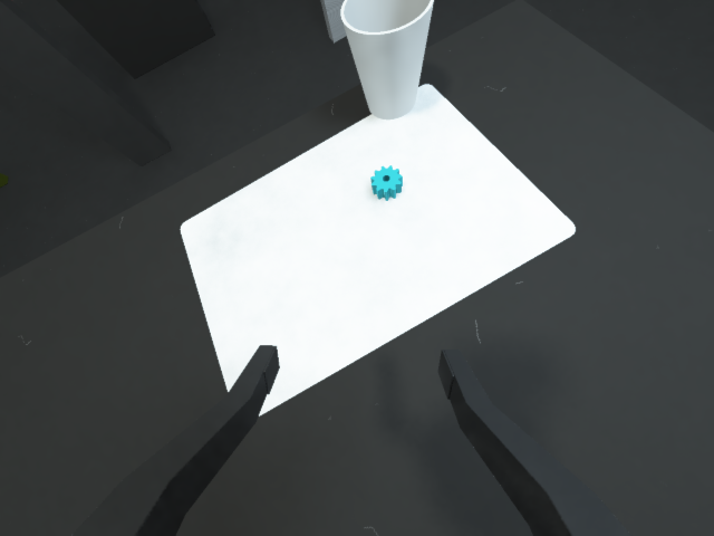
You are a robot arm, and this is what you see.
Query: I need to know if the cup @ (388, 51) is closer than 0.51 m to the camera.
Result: yes
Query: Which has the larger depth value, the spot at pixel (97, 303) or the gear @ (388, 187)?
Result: Comparing how far the spot at pixel (97, 303) and the gear @ (388, 187) are from the camera, the farther is the spot at pixel (97, 303).
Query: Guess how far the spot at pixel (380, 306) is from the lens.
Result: By my estimate, the spot at pixel (380, 306) is 0.261 m from the camera.
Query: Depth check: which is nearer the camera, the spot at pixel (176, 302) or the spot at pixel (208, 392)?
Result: In the depth comparison of the spot at pixel (176, 302) and the spot at pixel (208, 392), the closer one is the spot at pixel (208, 392).
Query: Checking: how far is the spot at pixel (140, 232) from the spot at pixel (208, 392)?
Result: The spot at pixel (140, 232) and the spot at pixel (208, 392) are 0.240 m apart.
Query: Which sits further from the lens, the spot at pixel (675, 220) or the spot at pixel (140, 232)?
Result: Between the spot at pixel (140, 232) and the spot at pixel (675, 220), the more distant from the lens is the spot at pixel (140, 232).
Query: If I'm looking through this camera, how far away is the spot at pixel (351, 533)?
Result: The camera depth at the spot at pixel (351, 533) is 0.209 m.
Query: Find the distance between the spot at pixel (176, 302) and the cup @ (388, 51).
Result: A straight line from the spot at pixel (176, 302) to the cup @ (388, 51) would be 0.351 m long.
